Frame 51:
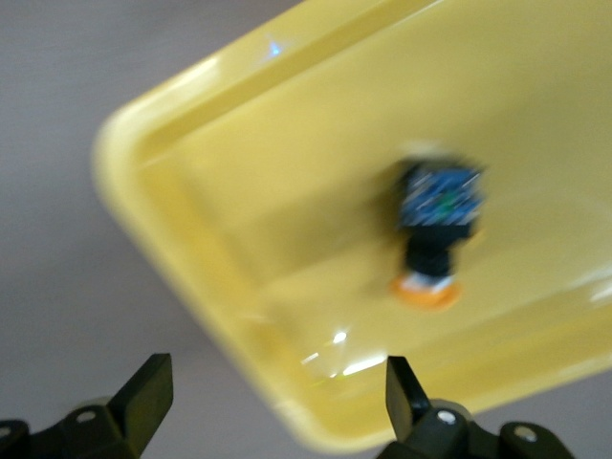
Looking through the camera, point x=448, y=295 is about 21 centimeters away.
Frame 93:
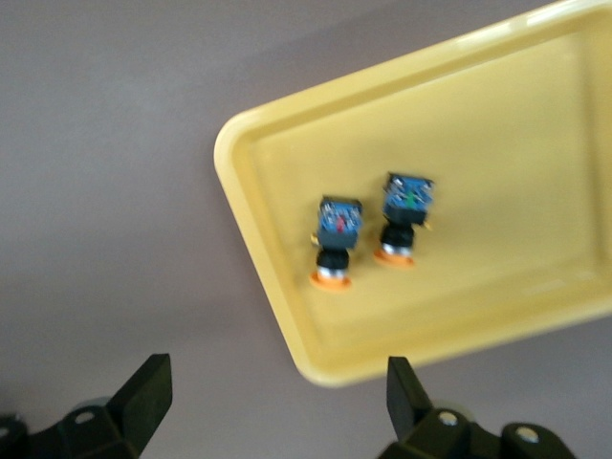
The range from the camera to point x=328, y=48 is 30 centimeters.
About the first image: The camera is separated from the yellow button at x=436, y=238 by 20 centimeters.
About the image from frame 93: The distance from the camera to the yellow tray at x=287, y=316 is 35 centimeters.
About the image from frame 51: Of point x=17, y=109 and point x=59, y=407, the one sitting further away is point x=59, y=407.
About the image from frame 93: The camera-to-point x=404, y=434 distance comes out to 12 centimeters.
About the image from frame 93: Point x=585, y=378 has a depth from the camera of 39 centimeters.
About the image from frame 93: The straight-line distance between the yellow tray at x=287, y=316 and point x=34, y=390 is 30 centimeters.
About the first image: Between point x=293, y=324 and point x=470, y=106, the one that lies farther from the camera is point x=293, y=324.
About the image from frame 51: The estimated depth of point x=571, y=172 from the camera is 21 centimeters.
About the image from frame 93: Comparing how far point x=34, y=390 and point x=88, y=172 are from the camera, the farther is point x=34, y=390.
